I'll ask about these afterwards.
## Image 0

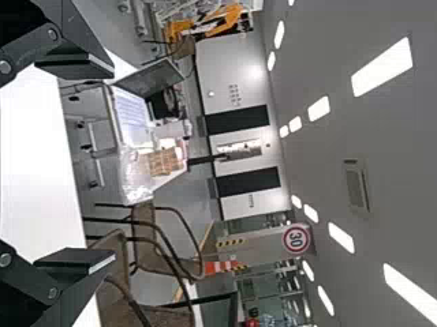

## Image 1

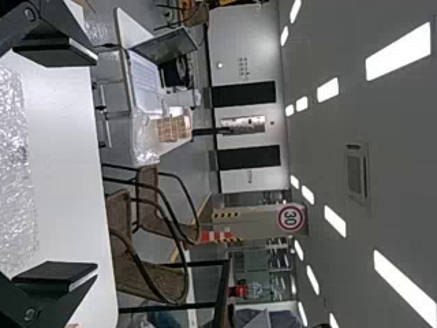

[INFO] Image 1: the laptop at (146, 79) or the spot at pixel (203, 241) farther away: the spot at pixel (203, 241)
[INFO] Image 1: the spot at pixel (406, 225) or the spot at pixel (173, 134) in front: the spot at pixel (173, 134)
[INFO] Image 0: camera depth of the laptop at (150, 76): 1.20 m
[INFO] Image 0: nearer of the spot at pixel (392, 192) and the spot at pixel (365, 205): the spot at pixel (392, 192)
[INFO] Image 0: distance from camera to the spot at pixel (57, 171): 0.56 m
